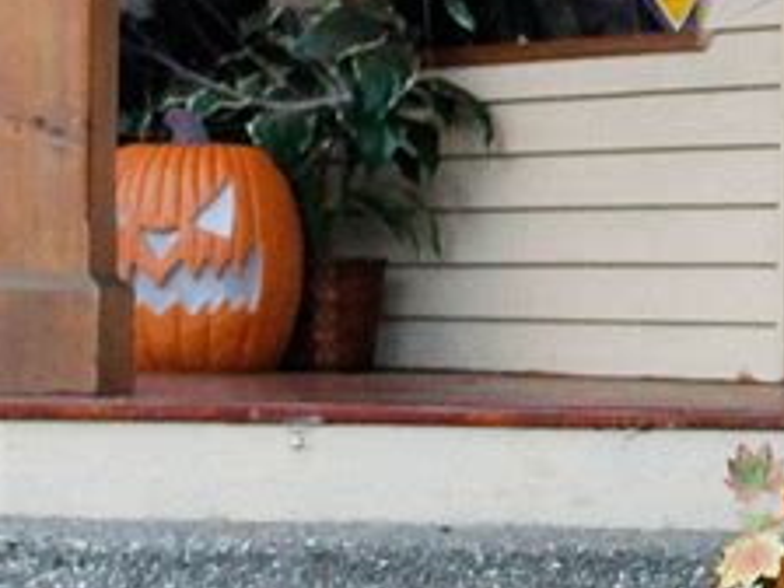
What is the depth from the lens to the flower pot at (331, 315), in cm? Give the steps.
Edge pixels: (338, 256), (338, 375)
True span across the view ~ 27.6 cm
Apparent span = 375 - 256 = 119 px
Focal length ~ 3130 px
Depth = focal length * true span / apparent span = 3130 * 27.6 / 119 = 725.9 cm
